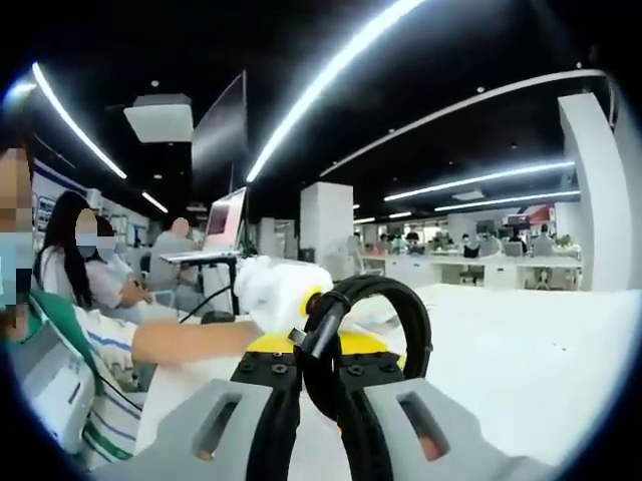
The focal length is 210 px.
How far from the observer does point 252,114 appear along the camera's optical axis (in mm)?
2592

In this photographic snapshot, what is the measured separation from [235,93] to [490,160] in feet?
14.836

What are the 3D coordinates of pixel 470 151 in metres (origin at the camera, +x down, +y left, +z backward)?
(-1.645, -2.822, -2.948)

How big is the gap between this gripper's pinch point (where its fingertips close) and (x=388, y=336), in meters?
0.378

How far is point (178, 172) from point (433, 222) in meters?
6.415

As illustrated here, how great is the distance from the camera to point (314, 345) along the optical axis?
3.41 inches

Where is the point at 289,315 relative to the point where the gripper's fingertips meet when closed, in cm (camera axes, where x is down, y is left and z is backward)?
(0.1, 3.4, -2.5)

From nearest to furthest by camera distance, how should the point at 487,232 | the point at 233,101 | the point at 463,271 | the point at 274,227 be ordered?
the point at 233,101 → the point at 463,271 → the point at 487,232 → the point at 274,227

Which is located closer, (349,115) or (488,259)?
(488,259)

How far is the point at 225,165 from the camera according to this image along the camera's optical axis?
741 millimetres

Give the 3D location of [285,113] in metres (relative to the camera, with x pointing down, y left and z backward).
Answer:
(-1.798, 0.476, -2.608)

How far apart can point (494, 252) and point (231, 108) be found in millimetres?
3816

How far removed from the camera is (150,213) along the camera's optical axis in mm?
4611

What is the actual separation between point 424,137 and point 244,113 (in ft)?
11.207

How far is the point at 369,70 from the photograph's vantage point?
5.811ft

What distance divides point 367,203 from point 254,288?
5.916 m

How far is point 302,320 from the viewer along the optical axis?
0.516ft

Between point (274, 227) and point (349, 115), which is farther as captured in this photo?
point (274, 227)

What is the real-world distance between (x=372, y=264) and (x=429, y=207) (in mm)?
2897

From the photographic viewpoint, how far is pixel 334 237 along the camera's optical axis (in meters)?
4.883

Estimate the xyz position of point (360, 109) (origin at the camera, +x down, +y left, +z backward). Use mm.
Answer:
(-1847, -588, -2555)

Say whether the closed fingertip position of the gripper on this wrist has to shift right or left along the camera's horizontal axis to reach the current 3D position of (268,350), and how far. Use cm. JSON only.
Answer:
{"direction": "left", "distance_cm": 3.4}

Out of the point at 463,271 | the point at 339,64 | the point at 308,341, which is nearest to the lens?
the point at 308,341

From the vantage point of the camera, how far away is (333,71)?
5.117ft

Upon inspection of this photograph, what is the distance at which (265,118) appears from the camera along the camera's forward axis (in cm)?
271.2

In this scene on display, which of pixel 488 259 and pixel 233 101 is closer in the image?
pixel 233 101

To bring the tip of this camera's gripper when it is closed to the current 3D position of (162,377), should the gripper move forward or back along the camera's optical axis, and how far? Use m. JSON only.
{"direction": "forward", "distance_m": 0.085}
